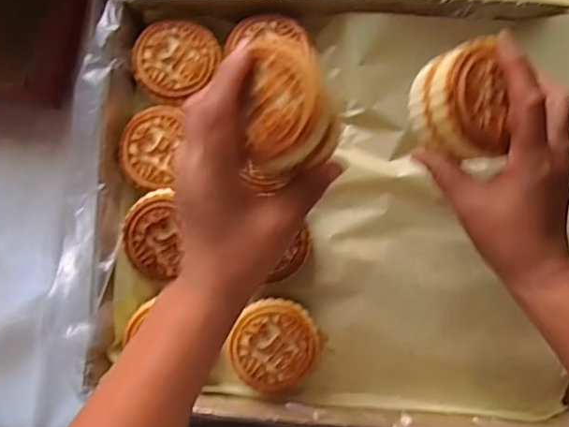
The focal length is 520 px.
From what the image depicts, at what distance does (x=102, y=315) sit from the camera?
454 millimetres

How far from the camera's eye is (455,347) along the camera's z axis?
0.448 metres

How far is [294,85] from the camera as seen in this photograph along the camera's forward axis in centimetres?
31.0

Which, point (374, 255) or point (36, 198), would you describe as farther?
point (36, 198)

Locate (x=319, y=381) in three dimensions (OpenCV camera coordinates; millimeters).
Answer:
(32, 149, 458)

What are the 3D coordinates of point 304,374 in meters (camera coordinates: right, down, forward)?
(0.018, 0.137, 0.444)

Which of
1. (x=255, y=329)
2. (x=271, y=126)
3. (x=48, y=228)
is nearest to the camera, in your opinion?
(x=271, y=126)

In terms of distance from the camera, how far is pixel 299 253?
453 mm

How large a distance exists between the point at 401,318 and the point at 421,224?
0.086 meters

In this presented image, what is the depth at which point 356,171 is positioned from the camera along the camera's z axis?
0.469 meters

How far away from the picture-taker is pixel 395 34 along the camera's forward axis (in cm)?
46.0

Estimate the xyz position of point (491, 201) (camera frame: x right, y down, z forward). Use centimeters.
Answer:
(13.7, -0.8, 33.7)

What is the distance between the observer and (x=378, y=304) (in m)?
0.464

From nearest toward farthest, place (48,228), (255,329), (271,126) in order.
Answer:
(271,126)
(255,329)
(48,228)

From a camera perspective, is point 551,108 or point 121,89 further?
point 121,89

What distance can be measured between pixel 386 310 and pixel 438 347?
55 mm

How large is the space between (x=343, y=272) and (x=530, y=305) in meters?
0.172

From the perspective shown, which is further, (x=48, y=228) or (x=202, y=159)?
(x=48, y=228)

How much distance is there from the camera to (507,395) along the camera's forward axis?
1.439ft

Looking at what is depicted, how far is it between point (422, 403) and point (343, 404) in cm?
7.0

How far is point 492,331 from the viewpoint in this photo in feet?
1.434

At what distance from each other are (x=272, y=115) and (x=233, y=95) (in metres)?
0.026

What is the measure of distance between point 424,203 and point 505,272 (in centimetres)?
12.3
